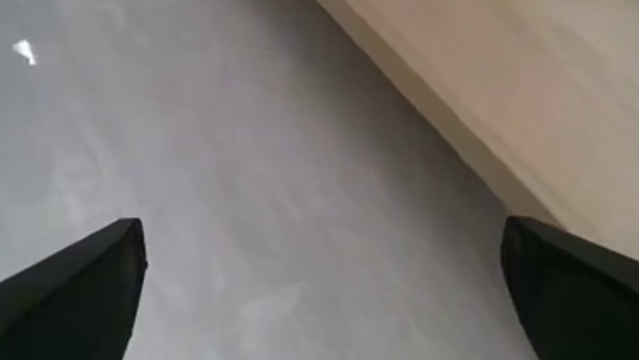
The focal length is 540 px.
Along the viewing direction, how far away is the spot at [343, 62]? Reply in plain English. Answer: Close to 0.273 m.
Where along the depth axis is the spot at [173, 188], counting from the camera? Reply in plain English. Answer: Roughly 0.199 m.
Can you tell how far the spot at [365, 72] is from the camera? Reply in plain English. Answer: I'd estimate 0.273 m.
which one is more distant the spot at [5, 46] or the spot at [57, 350]
Reply in plain English. Answer: The spot at [5, 46] lies farther out.
Now determine: the spot at [629, 41] or the spot at [122, 176], which is farther from the camera? Reply in plain English. Answer: The spot at [629, 41].
